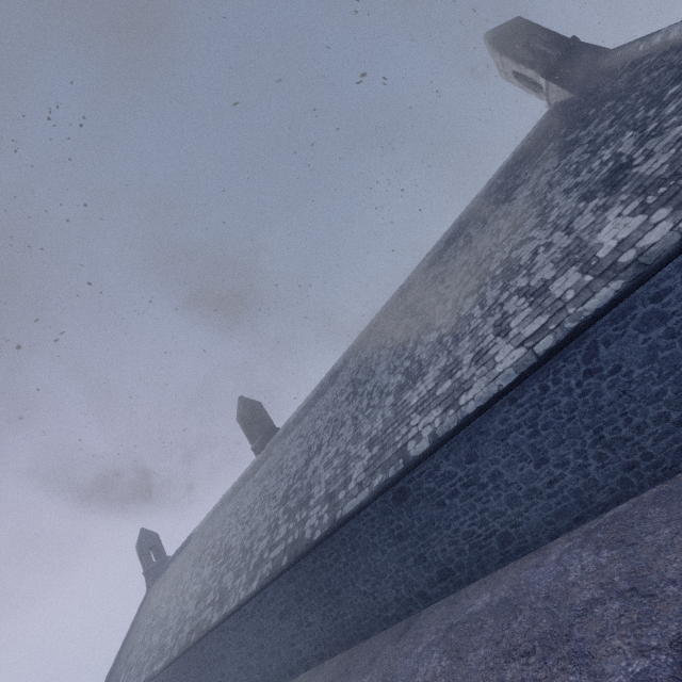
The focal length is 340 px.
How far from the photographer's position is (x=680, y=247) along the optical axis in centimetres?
570

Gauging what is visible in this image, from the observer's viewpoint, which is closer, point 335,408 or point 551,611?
point 551,611

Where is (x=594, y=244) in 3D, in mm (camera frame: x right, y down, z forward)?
(5369, -2046, 7234)

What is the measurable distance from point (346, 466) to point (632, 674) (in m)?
8.36

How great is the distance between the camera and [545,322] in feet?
23.9

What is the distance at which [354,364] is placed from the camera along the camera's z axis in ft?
52.5

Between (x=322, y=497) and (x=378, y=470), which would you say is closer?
(x=378, y=470)

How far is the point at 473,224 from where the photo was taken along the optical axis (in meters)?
12.7

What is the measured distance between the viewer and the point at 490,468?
768 centimetres

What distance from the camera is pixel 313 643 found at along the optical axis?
10906mm

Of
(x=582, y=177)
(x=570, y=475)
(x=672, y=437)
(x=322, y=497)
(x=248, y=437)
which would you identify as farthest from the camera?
(x=248, y=437)

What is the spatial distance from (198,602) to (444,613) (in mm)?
14577

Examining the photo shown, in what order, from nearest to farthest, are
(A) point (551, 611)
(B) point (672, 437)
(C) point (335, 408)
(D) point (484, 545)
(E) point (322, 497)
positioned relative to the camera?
(A) point (551, 611), (B) point (672, 437), (D) point (484, 545), (E) point (322, 497), (C) point (335, 408)

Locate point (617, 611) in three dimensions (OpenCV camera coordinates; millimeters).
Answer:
(3437, 3358, 4238)

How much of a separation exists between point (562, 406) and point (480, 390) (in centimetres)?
160

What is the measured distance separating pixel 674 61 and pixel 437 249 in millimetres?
7968

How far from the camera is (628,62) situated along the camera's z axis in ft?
31.4

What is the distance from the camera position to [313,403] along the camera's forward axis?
18500mm

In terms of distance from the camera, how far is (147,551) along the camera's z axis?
30000 mm

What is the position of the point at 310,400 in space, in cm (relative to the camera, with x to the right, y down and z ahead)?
(-169, 328, 1894)

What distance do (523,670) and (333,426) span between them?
10023 mm

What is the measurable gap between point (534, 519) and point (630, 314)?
4521 mm

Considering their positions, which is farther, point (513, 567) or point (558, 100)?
point (558, 100)
